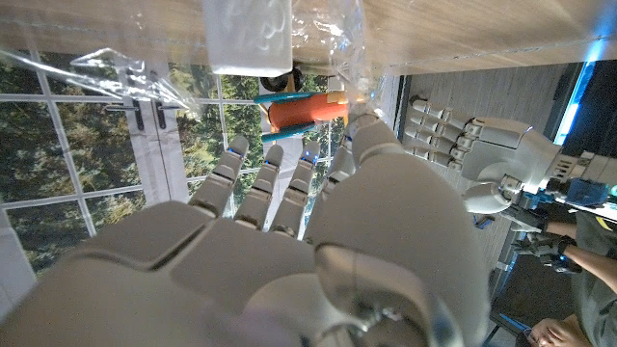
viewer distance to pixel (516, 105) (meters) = 1.4
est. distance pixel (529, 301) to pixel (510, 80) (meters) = 1.4
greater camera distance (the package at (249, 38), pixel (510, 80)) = pixel (510, 80)
